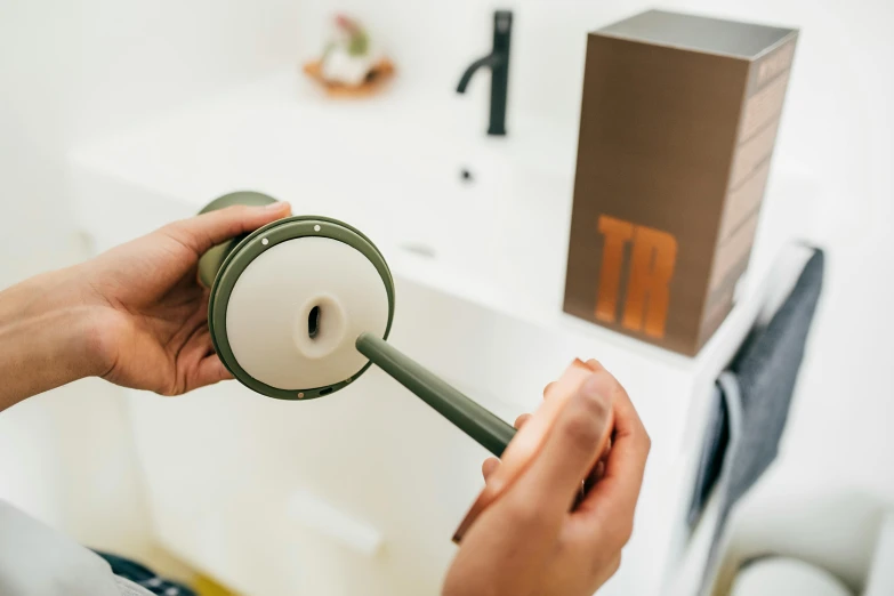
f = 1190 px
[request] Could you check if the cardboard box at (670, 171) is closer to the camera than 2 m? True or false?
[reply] True
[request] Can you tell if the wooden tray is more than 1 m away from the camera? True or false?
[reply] True
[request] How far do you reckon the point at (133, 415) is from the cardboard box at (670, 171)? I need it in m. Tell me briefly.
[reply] About 0.86 m apart.
